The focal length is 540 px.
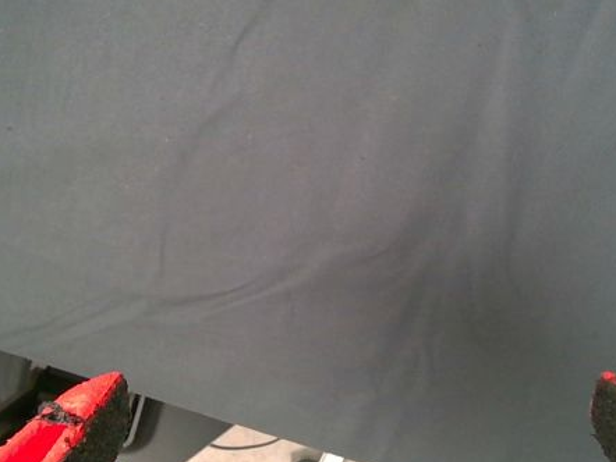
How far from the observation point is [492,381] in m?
0.316

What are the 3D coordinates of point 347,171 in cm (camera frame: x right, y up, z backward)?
(2.1, 3.1, -28.3)

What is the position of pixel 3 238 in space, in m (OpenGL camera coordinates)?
(-0.167, -0.004, -0.296)

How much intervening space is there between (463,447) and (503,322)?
3.48 inches

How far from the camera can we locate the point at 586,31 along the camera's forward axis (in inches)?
10.29

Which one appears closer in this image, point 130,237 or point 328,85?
point 328,85

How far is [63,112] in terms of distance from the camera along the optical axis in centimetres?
27.7

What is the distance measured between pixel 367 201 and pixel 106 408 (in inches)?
8.47

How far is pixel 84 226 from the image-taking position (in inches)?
11.54

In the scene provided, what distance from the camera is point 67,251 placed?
0.974 feet

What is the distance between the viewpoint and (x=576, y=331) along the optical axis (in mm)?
307

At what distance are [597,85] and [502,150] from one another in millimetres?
56

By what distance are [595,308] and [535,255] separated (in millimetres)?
51

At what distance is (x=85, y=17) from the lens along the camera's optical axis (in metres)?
0.265

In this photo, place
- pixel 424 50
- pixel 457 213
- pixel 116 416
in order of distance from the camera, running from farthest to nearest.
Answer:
pixel 457 213 → pixel 424 50 → pixel 116 416

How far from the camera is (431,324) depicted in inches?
12.06

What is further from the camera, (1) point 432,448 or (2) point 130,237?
(1) point 432,448

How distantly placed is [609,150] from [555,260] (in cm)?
6.5

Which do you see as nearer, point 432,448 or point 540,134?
point 540,134

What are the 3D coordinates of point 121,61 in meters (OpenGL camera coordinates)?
(-0.093, 0.084, -0.270)

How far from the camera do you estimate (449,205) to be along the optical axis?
28.7 centimetres

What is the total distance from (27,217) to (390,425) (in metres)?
0.242

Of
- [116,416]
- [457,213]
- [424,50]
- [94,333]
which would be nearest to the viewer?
[116,416]
